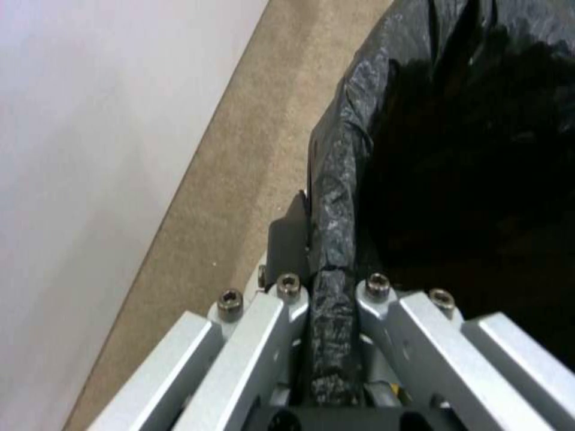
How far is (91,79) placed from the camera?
29.3cm

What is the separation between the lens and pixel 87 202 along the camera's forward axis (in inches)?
12.73

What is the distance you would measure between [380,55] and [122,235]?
39.1 centimetres

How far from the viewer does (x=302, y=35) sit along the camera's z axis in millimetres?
790

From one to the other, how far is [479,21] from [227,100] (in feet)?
1.898

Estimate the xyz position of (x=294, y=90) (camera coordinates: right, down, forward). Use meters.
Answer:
(0.018, -0.223, 0.694)

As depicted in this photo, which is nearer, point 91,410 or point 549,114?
point 549,114

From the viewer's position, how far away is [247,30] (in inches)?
27.89

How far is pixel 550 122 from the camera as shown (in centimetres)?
16.3

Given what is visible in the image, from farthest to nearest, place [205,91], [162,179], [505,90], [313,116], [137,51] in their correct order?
[313,116]
[205,91]
[162,179]
[137,51]
[505,90]

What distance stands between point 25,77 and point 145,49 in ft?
0.510

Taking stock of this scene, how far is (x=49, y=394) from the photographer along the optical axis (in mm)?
330

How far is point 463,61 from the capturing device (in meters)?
0.145

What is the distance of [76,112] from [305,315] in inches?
11.92

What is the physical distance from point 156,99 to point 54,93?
0.527 feet

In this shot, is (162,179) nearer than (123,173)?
No

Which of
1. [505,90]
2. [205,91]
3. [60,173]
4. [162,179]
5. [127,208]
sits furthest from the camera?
[205,91]

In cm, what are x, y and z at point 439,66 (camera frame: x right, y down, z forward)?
(7.4, -5.4, 14.1)

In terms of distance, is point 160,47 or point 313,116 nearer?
point 160,47

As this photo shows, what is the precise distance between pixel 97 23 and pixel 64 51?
4.3 centimetres

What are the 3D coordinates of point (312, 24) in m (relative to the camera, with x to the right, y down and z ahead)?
(0.070, -0.402, 0.817)

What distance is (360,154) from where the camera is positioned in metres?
0.116

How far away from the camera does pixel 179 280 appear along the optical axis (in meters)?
0.471
